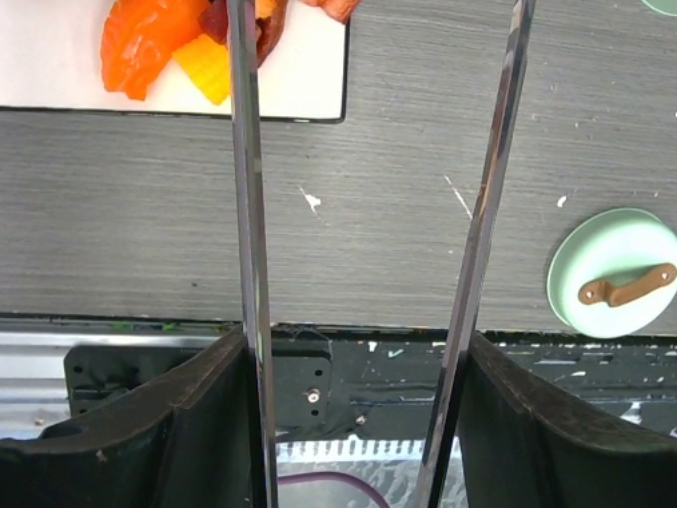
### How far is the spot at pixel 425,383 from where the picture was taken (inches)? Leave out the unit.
17.6

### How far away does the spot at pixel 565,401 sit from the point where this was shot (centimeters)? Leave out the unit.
8.7

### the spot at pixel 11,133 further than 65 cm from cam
No.

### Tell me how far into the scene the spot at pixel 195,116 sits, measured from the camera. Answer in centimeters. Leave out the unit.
33.0

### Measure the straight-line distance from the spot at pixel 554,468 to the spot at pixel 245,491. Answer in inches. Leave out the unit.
3.2

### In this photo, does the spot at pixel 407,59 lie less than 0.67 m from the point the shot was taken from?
Yes.

